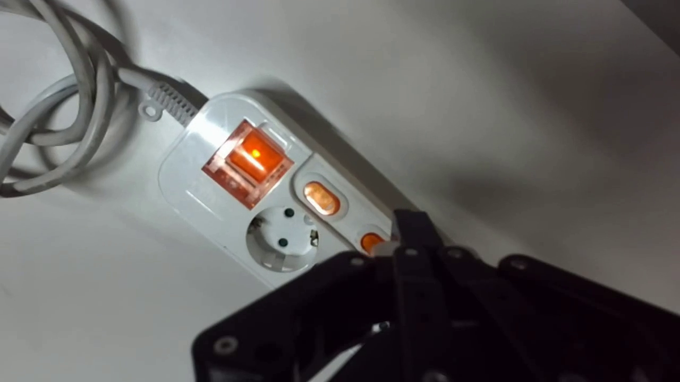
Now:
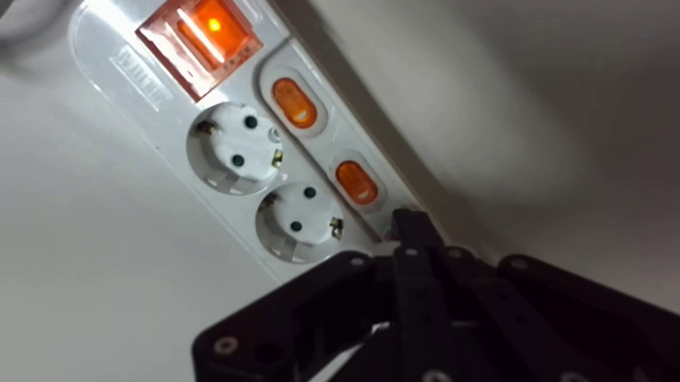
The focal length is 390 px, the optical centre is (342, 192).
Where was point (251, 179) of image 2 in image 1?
[294, 255]
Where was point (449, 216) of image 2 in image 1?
hidden
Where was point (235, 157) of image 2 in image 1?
[280, 240]
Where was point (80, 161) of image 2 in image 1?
[158, 256]
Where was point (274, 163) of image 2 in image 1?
[312, 242]
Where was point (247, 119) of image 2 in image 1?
[286, 210]
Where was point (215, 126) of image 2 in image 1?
[263, 220]
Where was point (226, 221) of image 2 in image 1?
hidden
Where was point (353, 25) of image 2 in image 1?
[357, 125]
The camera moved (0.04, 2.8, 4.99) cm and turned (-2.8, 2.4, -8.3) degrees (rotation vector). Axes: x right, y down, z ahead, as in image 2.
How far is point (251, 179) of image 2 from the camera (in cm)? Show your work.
Same point in image 1: (294, 255)
Lens distortion: small
With the camera's turn undone = (294, 255) rotated by (2.8, -2.4, 8.3) degrees = (270, 227)
Disparity in y = 227 - 179 = 48 px
Pixels from centre = 227 - 192 = 35 px
Depth = (focal length * move down - pixels from centre * move ahead) / disparity = (390 * 2.8 - 35 * 4.99) / 48 = (1092 - 174.65) / 48 = 917.35 / 48 = 19.1 cm
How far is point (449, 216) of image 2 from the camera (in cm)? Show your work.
Same point in image 1: hidden, so can't triangulate
Estimated depth ≈ 21.6 cm
